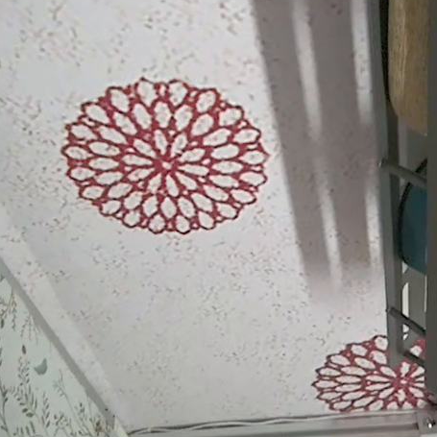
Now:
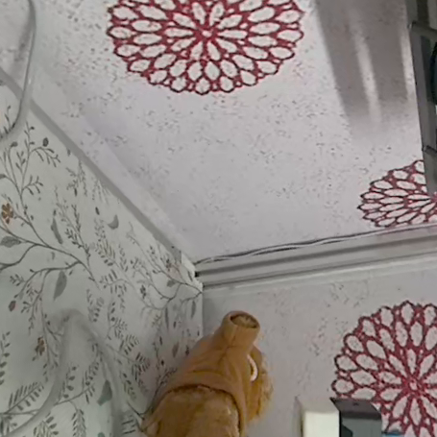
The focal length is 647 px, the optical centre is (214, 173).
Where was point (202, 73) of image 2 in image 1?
[157, 209]
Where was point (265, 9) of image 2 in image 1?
[229, 146]
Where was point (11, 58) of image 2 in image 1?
out of view
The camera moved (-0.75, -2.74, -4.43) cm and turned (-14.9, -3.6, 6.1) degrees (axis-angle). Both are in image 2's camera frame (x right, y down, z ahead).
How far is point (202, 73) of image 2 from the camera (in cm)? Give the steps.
In image 1: (157, 209)
Lens distortion: small, but non-square pixels can throw off triangulation
Depth by eye ≈ 60.8 cm
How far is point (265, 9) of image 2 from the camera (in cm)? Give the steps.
In image 1: (229, 146)
Lens distortion: small, but non-square pixels can throw off triangulation
Depth by eye ≈ 53.7 cm
